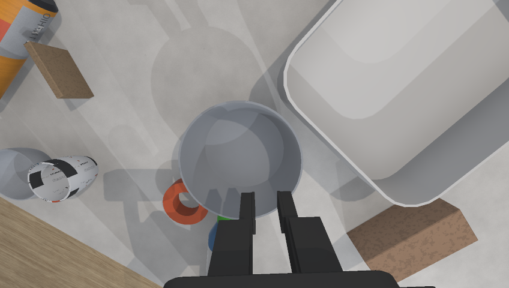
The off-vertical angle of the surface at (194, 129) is 6°.
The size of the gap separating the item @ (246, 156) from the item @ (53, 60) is 127 millimeters.
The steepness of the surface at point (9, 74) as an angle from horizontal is 79°.
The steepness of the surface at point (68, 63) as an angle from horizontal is 90°.
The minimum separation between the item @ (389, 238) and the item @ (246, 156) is 116 millimeters.
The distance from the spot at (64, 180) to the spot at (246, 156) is 222 millimeters.
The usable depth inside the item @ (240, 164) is 53 millimeters.
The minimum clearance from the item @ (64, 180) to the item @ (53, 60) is 66 millimeters.
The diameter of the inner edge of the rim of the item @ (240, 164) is 116 millimeters.
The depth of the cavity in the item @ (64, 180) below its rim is 43 millimeters.
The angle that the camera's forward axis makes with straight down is 13°.
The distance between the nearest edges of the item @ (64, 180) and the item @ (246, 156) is 122 millimeters.
